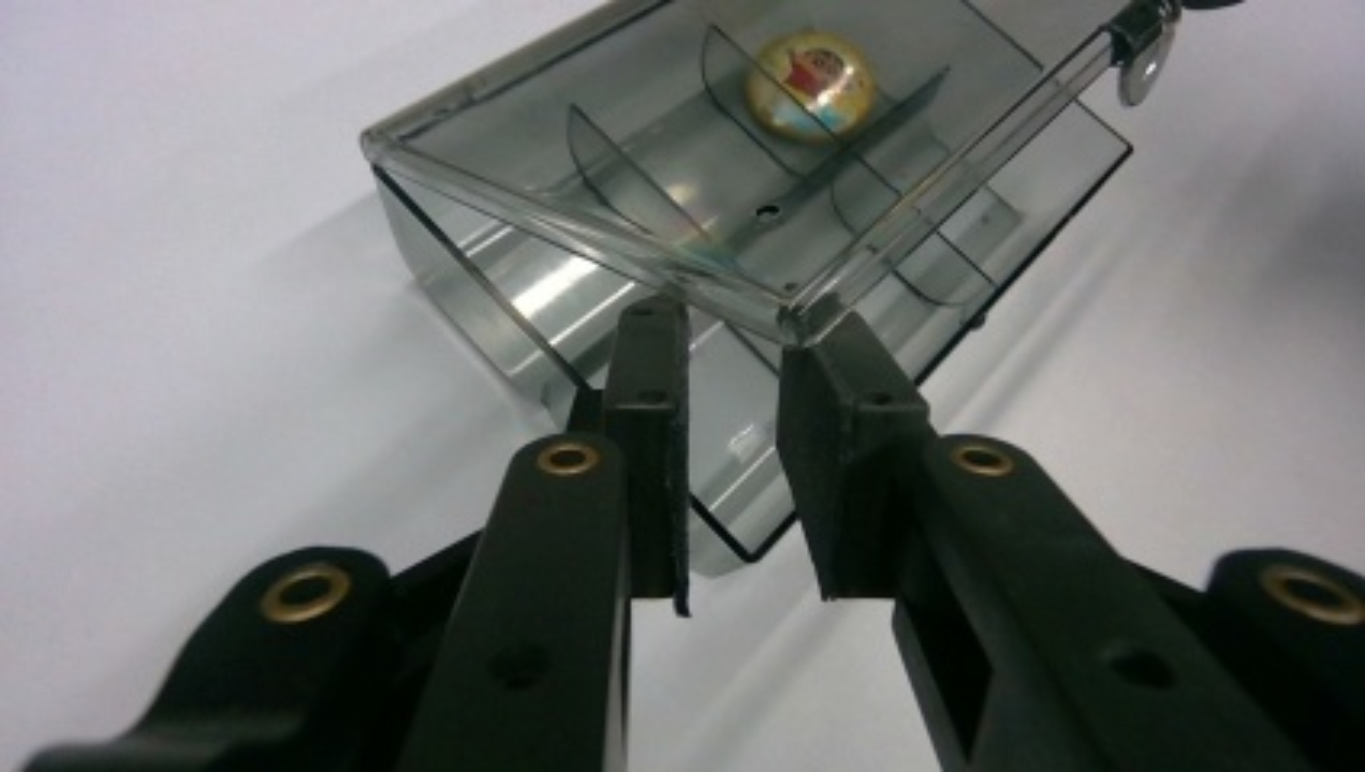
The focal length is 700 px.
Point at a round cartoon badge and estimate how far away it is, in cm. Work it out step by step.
Position in the image: (812, 88)
Opposite edges: (748, 86), (874, 86)
Apparent span = 874 - 748 = 126 px
Real span ≈ 4.4 cm
Distance from the camera = focal length * real span / apparent span = 700 * 4.4 / 126 = 24.4 cm
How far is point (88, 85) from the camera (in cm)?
19.9
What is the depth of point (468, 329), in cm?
18.8
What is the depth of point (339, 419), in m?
0.179
